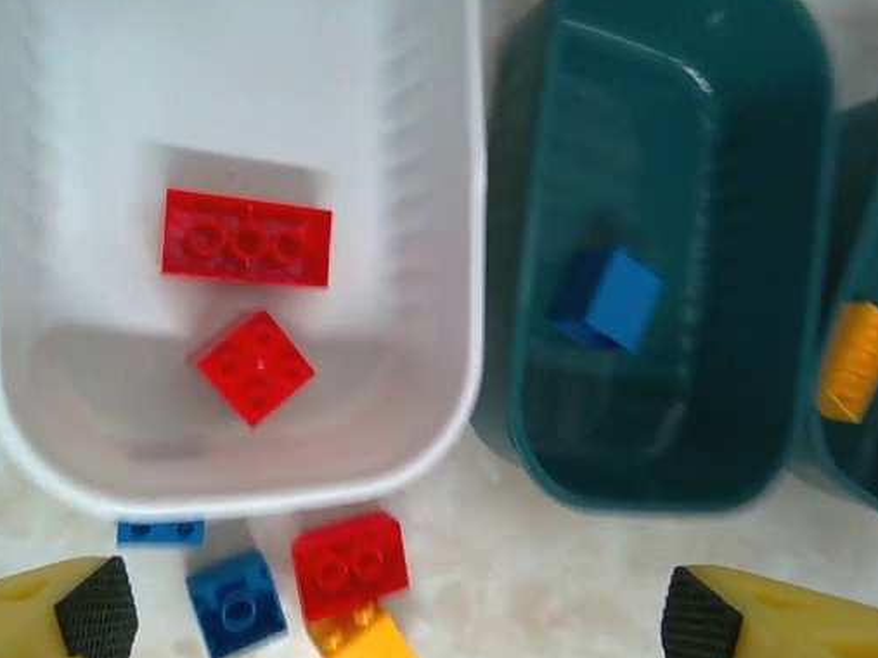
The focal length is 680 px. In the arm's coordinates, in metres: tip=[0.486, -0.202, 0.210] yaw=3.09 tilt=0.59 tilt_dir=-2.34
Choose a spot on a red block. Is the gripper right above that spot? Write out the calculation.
Red block: at (219, 238)
Spot straight below the gripper: (199, 420)
Error right in the image ≈ 0.004 m
Error up in the image ≈ 0.071 m
Image right, in the arm's axes = (cos(yaw), sin(yaw)) = (cos(3.09), sin(3.09)) = (-0.999, 0.052)
Image up, in the arm's axes = (-sin(yaw), cos(yaw)) = (-0.052, -0.999)
Move = error right * image right + error up * image up = 0.004 * (-0.999, 0.052) + 0.071 * (-0.052, -0.999) = (-0.008, -0.071) m
Goal = tip + move = (0.486, -0.202) + (-0.008, -0.071) = (0.478, -0.273) m
Length of the move = sqrt((-0.008)^2 + (-0.071)^2) = 0.071 m
Lined up (within 0.02 m)? 0.071 >= 0.02, so no
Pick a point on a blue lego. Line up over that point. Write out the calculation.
Blue lego: at (234, 596)
Spot straight below the gripper: (199, 420)
Error right in the image ≈ 0.009 m
Error up in the image ≈ -0.067 m
Image right, in the arm's axes = (cos(yaw), sin(yaw)) = (cos(3.09), sin(3.09)) = (-0.999, 0.052)
Image up, in the arm's axes = (-sin(yaw), cos(yaw)) = (-0.052, -0.999)
Move = error right * image right + error up * image up = 0.009 * (-0.999, 0.052) + (-0.067) * (-0.052, -0.999) = (-0.006, 0.067) m
Goal = tip + move = (0.486, -0.202) + (-0.006, 0.067) = (0.480, -0.135) m
Length of the move = sqrt((-0.006)^2 + 0.067^2) = 0.067 m
Lined up to begin with (within 0.02 m)? 0.067 >= 0.02, so no
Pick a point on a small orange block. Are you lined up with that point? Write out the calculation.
Small orange block: at (865, 345)
Spot straight below the gripper: (199, 420)
Error right in the image ≈ 0.374 m
Error up in the image ≈ 0.030 m
Image right, in the arm's axes = (cos(yaw), sin(yaw)) = (cos(3.09), sin(3.09)) = (-0.999, 0.052)
Image up, in the arm's axes = (-sin(yaw), cos(yaw)) = (-0.052, -0.999)
Move = error right * image right + error up * image up = 0.374 * (-0.999, 0.052) + 0.030 * (-0.052, -0.999) = (-0.375, -0.011) m
Goal = tip + move = (0.486, -0.202) + (-0.375, -0.011) = (0.111, -0.213) m
Length of the move = sqrt((-0.375)^2 + (-0.011)^2) = 0.375 m
Lined up (within 0.02 m)? 0.375 >= 0.02, so no
